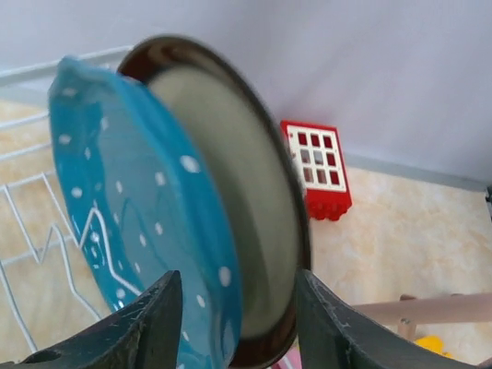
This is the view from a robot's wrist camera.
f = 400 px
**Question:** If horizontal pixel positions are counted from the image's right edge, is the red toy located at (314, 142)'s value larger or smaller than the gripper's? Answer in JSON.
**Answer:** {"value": "smaller"}

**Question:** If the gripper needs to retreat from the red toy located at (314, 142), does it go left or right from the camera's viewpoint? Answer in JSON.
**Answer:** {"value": "left"}

